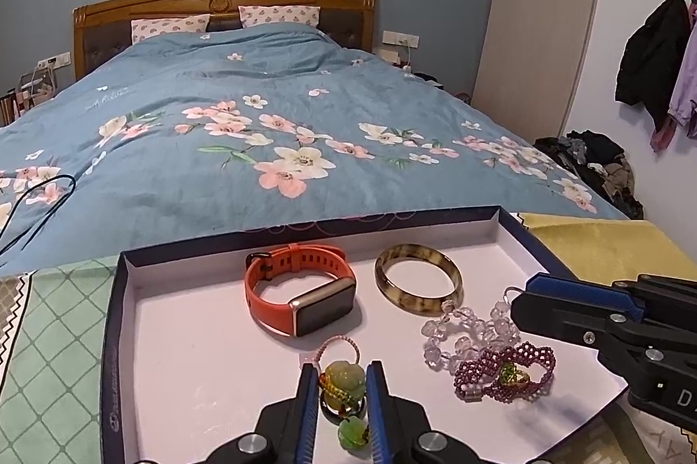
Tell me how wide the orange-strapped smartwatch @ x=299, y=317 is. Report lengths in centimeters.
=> 6.2 cm.
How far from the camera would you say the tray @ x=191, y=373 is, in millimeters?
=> 176 mm.
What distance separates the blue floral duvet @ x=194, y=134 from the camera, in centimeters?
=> 50.9 cm.
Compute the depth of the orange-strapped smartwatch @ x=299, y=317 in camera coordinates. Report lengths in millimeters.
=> 190 mm.
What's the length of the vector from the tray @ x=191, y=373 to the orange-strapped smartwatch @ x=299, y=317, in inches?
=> 2.6 in.
